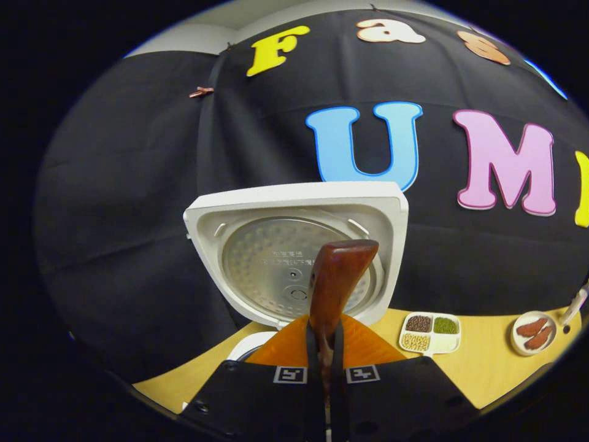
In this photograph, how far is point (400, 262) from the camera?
15.7 centimetres

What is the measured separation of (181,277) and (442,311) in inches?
41.95

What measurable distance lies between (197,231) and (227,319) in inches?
32.46

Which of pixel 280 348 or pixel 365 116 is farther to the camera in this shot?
pixel 365 116

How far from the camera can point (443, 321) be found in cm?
33.4

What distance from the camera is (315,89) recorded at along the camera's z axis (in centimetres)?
46.5

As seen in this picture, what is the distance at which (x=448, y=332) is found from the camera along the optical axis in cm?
29.0

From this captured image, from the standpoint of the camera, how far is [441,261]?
0.431m

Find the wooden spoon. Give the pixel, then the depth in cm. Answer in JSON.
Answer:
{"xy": [334, 285], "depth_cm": 9.2}

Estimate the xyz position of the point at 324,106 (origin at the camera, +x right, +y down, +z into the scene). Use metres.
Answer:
(0.072, -0.376, 0.475)

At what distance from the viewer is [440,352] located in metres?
0.242

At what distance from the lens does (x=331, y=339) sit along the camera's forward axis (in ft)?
0.318

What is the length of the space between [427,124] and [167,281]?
1.237 metres

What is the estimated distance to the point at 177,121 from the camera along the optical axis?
1.936 feet

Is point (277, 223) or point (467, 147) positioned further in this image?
point (467, 147)

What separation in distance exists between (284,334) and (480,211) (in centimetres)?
54.9

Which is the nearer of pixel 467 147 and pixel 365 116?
pixel 467 147

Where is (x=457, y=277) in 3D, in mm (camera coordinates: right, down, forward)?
(468, 187, 406)
